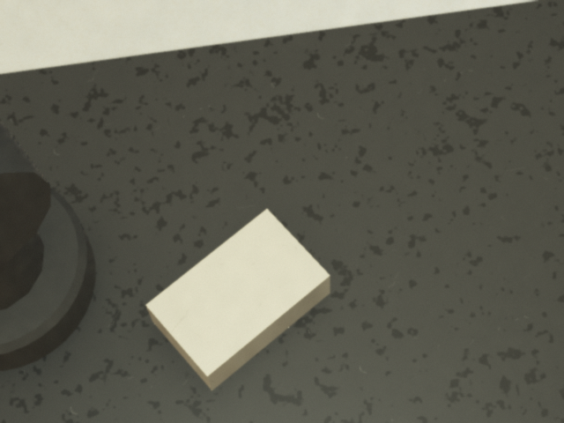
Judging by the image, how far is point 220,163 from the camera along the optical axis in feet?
2.385

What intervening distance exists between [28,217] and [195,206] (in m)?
0.162

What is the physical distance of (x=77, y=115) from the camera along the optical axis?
2.441ft

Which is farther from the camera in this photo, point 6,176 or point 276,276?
point 276,276

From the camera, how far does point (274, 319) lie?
658 mm

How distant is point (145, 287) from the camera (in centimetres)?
69.7

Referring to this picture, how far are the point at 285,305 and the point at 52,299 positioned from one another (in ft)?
0.407

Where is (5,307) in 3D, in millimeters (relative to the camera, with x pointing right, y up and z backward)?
(-147, -51, -656)

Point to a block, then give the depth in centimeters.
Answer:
[239,299], 66.3 centimeters

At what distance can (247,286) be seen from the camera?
66.6 centimetres

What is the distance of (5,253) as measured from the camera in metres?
0.581

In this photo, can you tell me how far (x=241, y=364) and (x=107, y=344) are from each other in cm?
7.6

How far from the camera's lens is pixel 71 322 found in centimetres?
67.5

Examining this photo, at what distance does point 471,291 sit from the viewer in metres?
0.689

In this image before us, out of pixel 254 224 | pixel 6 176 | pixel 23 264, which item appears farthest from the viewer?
pixel 254 224

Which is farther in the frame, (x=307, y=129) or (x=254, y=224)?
(x=307, y=129)

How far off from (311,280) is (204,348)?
2.69 inches

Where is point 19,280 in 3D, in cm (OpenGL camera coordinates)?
(-13.7, -3.6, -64.3)
